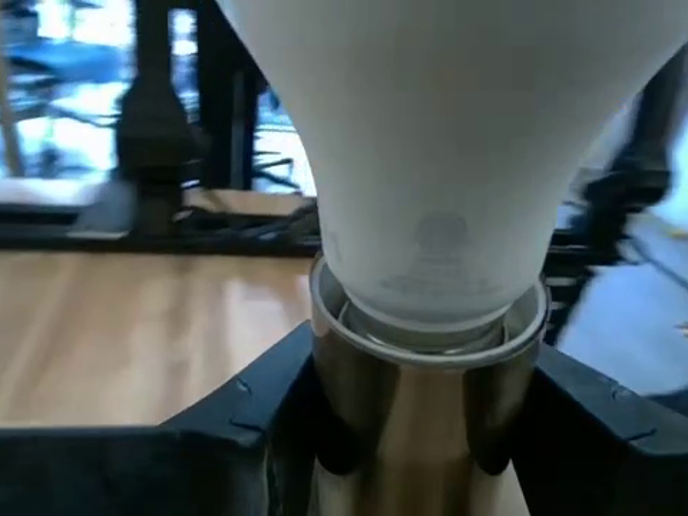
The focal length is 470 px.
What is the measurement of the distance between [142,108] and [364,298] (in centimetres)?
47.5

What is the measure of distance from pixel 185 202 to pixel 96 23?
9.179 ft

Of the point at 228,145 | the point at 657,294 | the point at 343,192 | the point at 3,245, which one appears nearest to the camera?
the point at 343,192

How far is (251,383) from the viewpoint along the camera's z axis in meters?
0.073

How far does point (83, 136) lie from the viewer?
271.4 cm

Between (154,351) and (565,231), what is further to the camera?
(565,231)

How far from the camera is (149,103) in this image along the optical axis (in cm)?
46.9

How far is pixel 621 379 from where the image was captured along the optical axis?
146.4 cm

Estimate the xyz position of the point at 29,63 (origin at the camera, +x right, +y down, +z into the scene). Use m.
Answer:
(-1.595, -0.984, 2.377)

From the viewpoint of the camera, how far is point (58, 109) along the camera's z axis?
2.560 metres

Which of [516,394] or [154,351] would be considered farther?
[154,351]

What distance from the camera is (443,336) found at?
0.068 meters

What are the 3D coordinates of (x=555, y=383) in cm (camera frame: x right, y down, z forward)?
(3.4, 2.0, 7.3)

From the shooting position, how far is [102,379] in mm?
374

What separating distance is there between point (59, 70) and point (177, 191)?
2.579 metres

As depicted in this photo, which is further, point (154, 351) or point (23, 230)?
point (23, 230)

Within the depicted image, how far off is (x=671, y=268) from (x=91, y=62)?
330.8 centimetres

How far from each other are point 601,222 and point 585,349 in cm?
111.9

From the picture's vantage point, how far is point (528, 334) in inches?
2.76

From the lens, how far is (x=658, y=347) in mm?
1646

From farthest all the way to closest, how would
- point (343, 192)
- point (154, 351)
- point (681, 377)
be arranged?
point (681, 377), point (154, 351), point (343, 192)

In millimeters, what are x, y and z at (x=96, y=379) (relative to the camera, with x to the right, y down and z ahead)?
(-198, 97, 373)

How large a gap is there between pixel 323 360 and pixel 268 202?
0.600 metres
